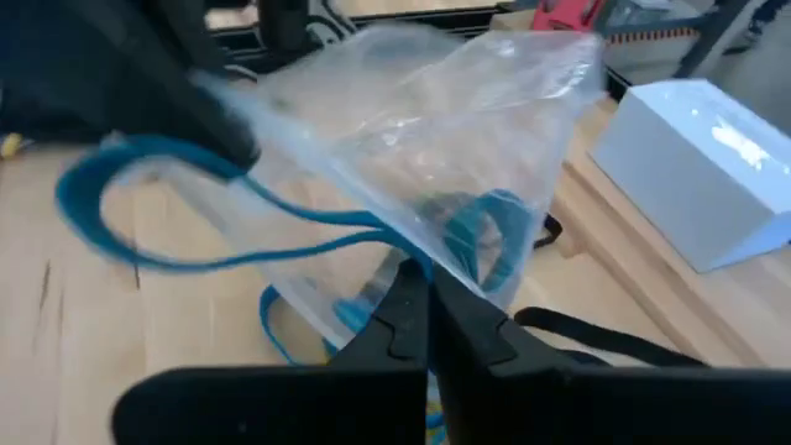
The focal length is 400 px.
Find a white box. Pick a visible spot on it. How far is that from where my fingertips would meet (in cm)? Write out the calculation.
Where the fingertips would meet: at (433, 289), depth ≈ 10.9 cm
White box: at (690, 153), depth ≈ 32.2 cm
Forward = object depth - fingertip depth = 32.2 - 10.9 = 21.3 cm
Right of the fingertips ≈ 22.8 cm
Down from the fingertips ≈ -7.2 cm
Total distance = √(forward² + right² + down²) = √(21.3² + 22.8² + (-7.2)²) = 32.0 cm
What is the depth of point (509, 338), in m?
0.067
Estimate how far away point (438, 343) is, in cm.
9.1
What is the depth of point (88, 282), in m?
0.263
